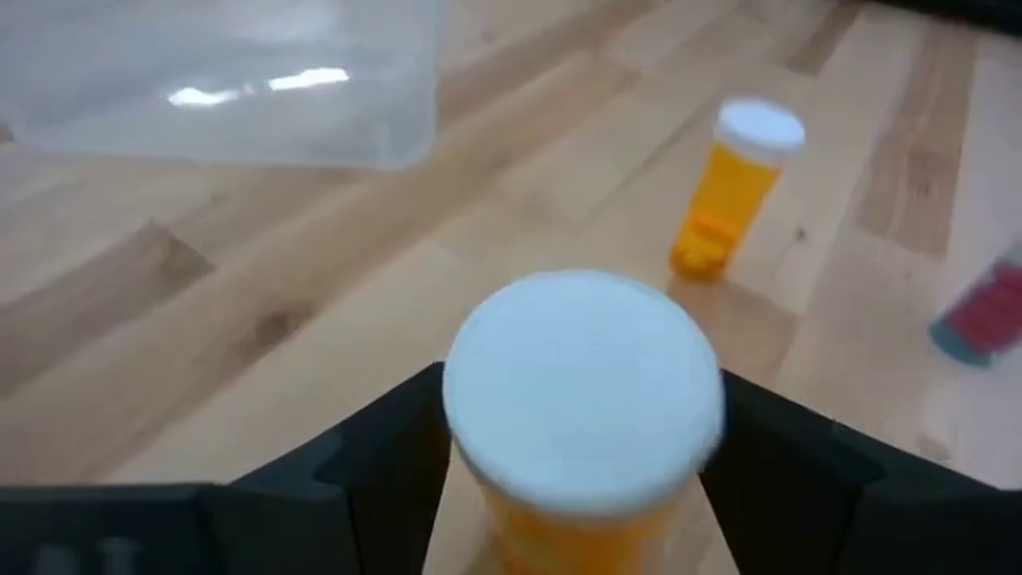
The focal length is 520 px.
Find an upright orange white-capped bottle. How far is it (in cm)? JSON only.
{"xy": [583, 419], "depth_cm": 7.9}
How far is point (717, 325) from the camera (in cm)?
18.2
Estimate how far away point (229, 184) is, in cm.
21.0
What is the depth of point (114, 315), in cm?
16.2
